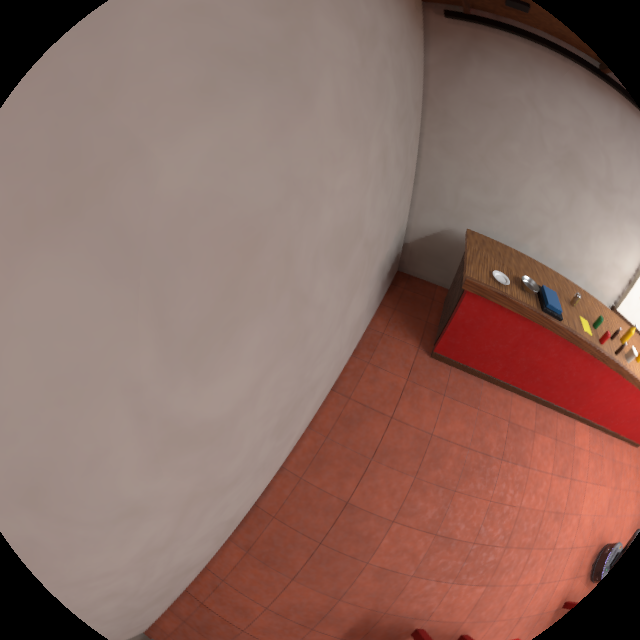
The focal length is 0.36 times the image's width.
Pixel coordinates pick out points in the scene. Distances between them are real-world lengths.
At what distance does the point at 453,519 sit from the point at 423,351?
1.561 metres

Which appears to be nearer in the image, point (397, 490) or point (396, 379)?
point (397, 490)

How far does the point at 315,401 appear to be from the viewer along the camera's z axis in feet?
5.192

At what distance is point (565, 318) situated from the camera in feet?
3.472

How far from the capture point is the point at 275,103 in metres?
0.339

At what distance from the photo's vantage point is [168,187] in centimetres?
26.5

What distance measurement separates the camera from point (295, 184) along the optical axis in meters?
0.535

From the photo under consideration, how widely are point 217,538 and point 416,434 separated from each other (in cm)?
164.4

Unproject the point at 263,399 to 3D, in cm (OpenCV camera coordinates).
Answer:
(-21.9, 30.8, 84.2)

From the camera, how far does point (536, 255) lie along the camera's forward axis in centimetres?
163.4

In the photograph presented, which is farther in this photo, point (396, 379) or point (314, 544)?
point (396, 379)

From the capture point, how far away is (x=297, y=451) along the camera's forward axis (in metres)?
1.546

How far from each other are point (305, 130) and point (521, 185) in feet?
7.393

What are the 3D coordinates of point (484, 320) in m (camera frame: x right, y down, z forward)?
(1.238, 0.004, 1.435)

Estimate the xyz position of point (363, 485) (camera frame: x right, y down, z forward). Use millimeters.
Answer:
(314, 1193, 1350)

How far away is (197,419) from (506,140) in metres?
2.799

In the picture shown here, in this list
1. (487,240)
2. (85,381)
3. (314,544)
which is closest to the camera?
(85,381)

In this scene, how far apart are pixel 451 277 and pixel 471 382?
1322 mm

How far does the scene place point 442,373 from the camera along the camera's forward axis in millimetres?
1900

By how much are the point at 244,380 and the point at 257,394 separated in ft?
0.440

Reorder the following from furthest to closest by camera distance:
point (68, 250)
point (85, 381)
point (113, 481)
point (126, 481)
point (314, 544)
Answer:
point (314, 544) → point (126, 481) → point (113, 481) → point (85, 381) → point (68, 250)

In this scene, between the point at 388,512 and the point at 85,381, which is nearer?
the point at 85,381

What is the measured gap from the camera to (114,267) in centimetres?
23.9
